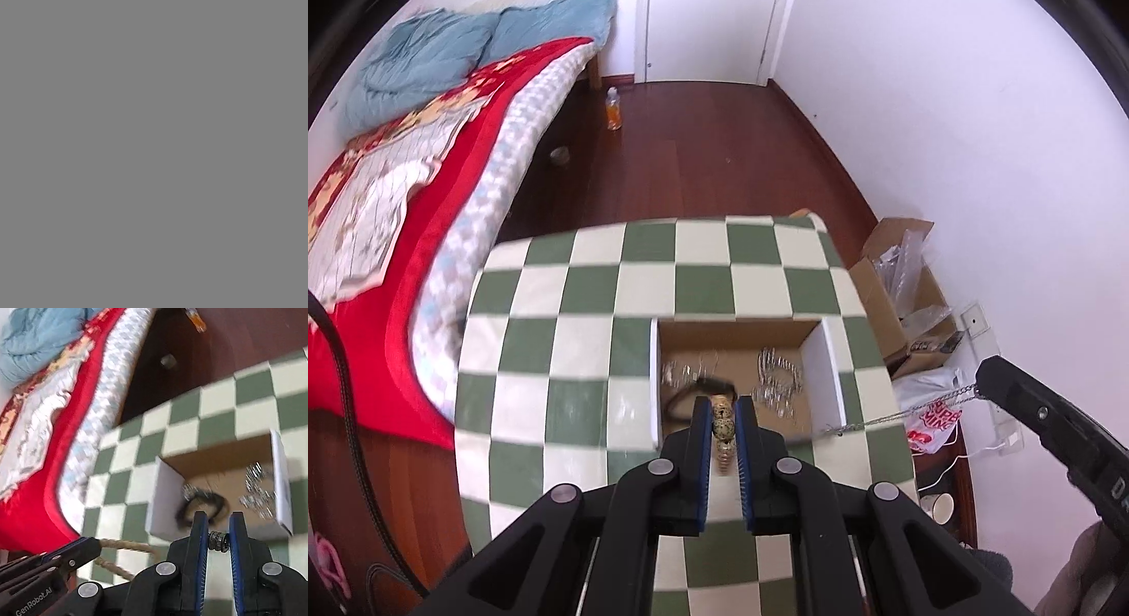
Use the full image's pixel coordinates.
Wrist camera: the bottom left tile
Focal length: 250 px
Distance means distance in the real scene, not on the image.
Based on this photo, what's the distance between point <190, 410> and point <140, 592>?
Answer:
18.8 inches
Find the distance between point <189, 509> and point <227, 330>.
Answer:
55.6 inches
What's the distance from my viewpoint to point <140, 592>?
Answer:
2.7 inches
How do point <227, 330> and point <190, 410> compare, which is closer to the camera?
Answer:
Point <190, 410>
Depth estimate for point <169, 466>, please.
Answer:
16.1 inches
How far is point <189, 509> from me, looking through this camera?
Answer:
15.7 inches
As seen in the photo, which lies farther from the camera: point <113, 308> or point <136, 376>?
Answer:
Point <136, 376>
